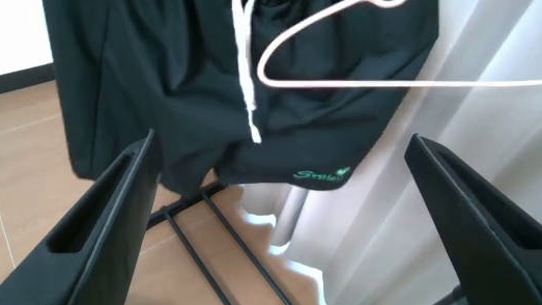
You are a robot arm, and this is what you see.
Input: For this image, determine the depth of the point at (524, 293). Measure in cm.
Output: Around 8.7cm.
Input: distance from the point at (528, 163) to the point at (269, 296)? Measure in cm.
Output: Around 86.1cm.
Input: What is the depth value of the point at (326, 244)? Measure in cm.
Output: Around 103.2cm.
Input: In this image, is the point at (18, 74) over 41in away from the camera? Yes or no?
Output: Yes.
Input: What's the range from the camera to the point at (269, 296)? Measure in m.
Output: Around 1.111m.
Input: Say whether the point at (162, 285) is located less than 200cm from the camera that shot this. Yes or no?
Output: Yes.
